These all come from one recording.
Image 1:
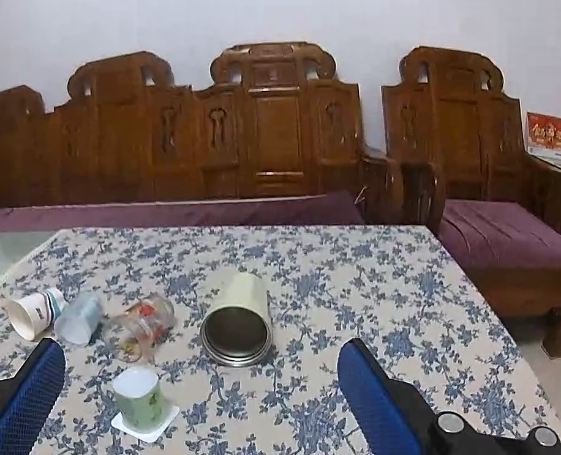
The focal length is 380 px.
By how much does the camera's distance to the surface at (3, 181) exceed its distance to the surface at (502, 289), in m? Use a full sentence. From the camera, the surface at (3, 181) is more distant than the surface at (502, 289) by 0.60 metres.
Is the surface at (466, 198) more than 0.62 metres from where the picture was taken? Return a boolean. True
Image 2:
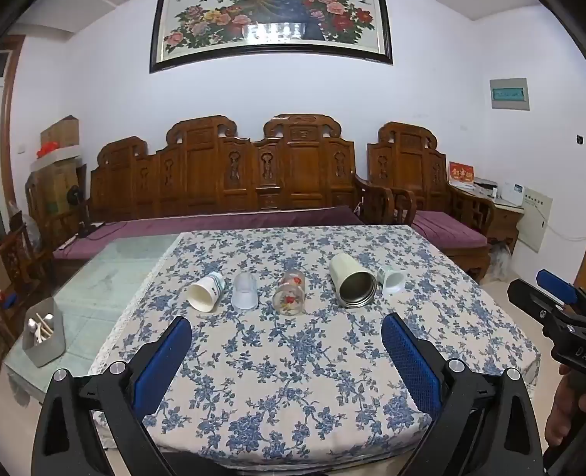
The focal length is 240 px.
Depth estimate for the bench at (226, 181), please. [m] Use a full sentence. From the viewpoint of this photo, the bench at (226, 181) is 1.53 metres away.
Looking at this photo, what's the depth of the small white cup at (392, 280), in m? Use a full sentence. From the lens, the small white cup at (392, 280) is about 0.54 metres away.
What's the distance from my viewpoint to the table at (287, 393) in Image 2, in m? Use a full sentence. The table at (287, 393) in Image 2 is at a depth of 0.31 metres.
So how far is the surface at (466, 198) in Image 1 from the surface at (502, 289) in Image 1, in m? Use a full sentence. The 3D distance between the surface at (466, 198) in Image 1 and the surface at (502, 289) in Image 1 comes to 0.61 metres.
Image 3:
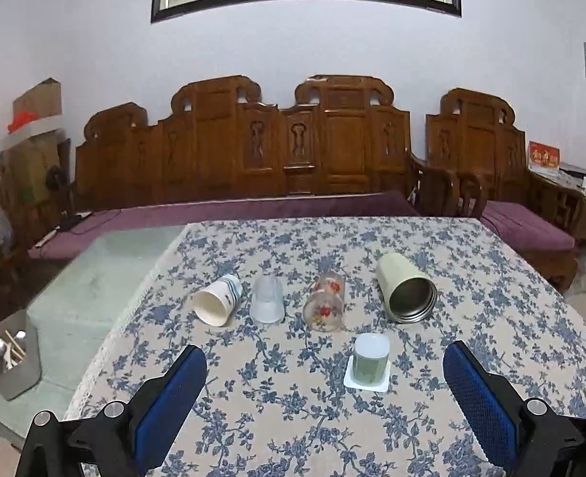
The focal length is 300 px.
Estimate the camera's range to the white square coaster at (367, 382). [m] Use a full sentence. The range from the camera to the white square coaster at (367, 382) is 0.36 metres.
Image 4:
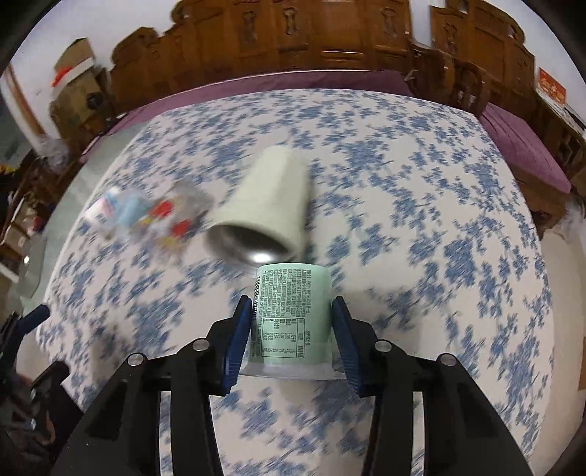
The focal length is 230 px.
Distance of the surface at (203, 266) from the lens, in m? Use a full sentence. Measured from the camera, the surface at (203, 266) is 0.26 metres away.
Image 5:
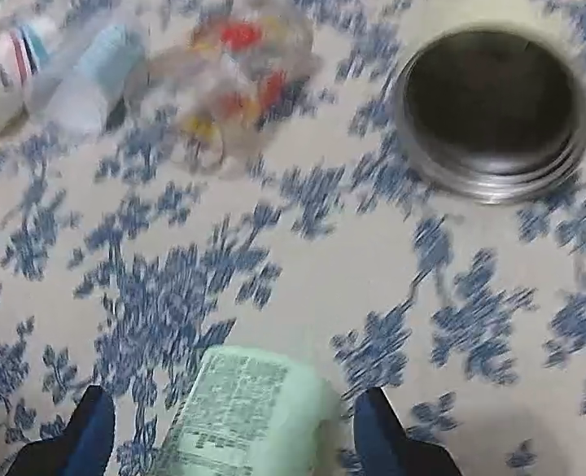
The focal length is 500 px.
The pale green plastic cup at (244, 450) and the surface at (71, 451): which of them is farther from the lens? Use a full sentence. Depth comparison of the pale green plastic cup at (244, 450) and the surface at (71, 451): the farther is the pale green plastic cup at (244, 450).
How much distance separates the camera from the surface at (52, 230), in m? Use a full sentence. The surface at (52, 230) lies at roughly 0.26 metres from the camera.
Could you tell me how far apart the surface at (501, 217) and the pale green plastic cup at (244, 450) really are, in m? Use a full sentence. The straight-line distance between the surface at (501, 217) and the pale green plastic cup at (244, 450) is 0.16 metres.
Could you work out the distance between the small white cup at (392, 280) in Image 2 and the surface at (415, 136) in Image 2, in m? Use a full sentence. A string stretched from the small white cup at (392, 280) in Image 2 to the surface at (415, 136) in Image 2 would measure 1.48 metres.
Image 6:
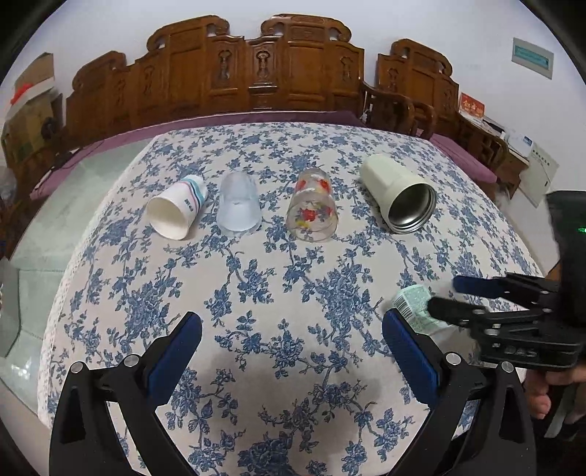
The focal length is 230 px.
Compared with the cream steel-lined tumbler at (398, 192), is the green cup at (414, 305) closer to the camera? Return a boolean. True
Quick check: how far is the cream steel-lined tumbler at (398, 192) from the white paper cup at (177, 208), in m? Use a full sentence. The real-world distance between the cream steel-lined tumbler at (398, 192) and the white paper cup at (177, 208) is approximately 0.29 metres.
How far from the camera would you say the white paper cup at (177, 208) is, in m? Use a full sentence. The estimated depth of the white paper cup at (177, 208) from the camera is 0.25 metres.
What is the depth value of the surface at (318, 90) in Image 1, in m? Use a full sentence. The camera sees the surface at (318, 90) in Image 1 at a depth of 1.50 metres.
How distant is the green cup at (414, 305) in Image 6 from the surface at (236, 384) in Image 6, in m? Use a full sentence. Measured point to point, the surface at (236, 384) in Image 6 and the green cup at (414, 305) in Image 6 are 0.18 metres apart.
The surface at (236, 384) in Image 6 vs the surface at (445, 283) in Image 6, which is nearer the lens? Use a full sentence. In the comparison between the surface at (236, 384) in Image 6 and the surface at (445, 283) in Image 6, the closer to the camera is the surface at (236, 384) in Image 6.
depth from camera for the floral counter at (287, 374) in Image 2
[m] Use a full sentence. The camera sees the floral counter at (287, 374) in Image 2 at a depth of 0.35 metres.
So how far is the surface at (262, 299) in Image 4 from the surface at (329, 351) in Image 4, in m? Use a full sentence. The distance from the surface at (262, 299) in Image 4 to the surface at (329, 351) in Image 4 is 0.04 metres.
